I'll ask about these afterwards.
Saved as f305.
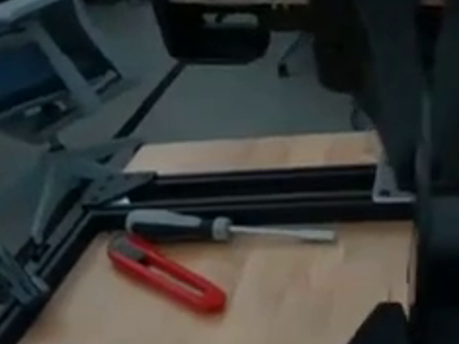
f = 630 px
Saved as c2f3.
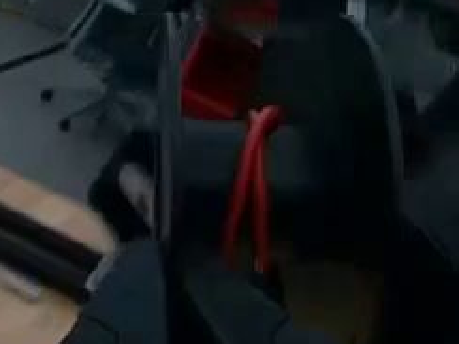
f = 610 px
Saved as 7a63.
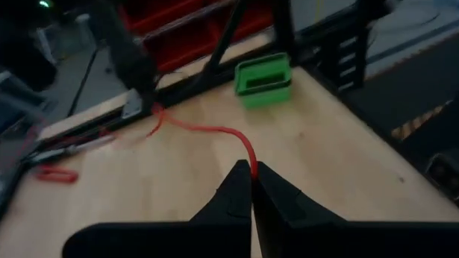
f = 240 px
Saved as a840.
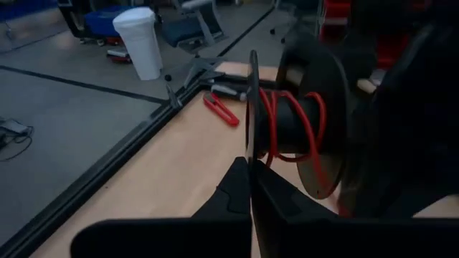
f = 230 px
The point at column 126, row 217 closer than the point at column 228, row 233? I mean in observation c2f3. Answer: no
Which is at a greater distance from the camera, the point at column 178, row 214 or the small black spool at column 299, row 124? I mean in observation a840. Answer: the point at column 178, row 214
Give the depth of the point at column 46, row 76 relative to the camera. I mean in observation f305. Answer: ~2.06 metres
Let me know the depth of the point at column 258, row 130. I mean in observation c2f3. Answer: ~0.12 metres
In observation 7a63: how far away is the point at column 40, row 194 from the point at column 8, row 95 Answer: ~1.56 metres
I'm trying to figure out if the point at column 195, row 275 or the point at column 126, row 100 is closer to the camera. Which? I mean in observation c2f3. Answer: the point at column 195, row 275
